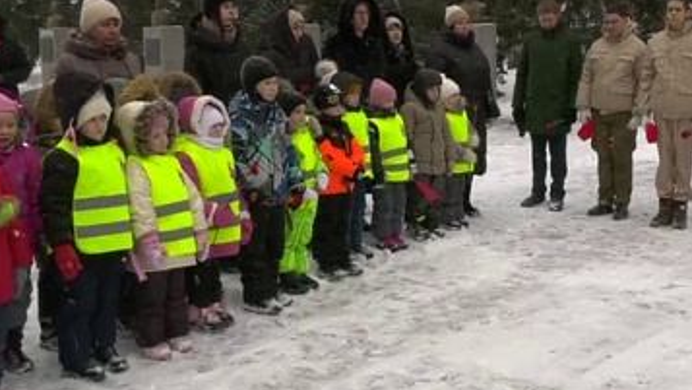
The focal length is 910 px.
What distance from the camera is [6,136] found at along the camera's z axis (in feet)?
16.3

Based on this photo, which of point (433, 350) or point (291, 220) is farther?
point (291, 220)

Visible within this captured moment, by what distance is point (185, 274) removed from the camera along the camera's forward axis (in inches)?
223

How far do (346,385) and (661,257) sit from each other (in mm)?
3536

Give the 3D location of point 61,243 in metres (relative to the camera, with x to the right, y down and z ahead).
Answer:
(-1.43, 0.24, 4.80)

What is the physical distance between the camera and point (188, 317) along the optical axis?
5.79 meters

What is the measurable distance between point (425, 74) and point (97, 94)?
11.7 feet

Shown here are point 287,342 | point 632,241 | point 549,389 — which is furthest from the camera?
point 632,241

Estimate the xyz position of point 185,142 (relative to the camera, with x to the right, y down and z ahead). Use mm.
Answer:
(-966, -320, 5629)

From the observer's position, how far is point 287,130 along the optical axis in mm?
6288

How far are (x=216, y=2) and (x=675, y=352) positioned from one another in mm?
4115

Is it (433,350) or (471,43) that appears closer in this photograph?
(433,350)

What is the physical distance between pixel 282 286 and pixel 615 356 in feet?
8.32

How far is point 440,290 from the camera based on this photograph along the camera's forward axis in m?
6.47

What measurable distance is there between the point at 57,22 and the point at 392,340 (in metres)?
17.9

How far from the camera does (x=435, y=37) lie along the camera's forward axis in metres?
9.28

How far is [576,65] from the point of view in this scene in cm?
911

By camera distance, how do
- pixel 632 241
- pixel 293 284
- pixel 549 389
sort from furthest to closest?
pixel 632 241 > pixel 293 284 > pixel 549 389

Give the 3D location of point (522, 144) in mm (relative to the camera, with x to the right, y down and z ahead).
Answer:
(2665, -760, 13496)

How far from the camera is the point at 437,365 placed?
5.01 meters

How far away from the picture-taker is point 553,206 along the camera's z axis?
9.07 m

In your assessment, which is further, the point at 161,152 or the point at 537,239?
the point at 537,239

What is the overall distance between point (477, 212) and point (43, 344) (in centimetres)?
464
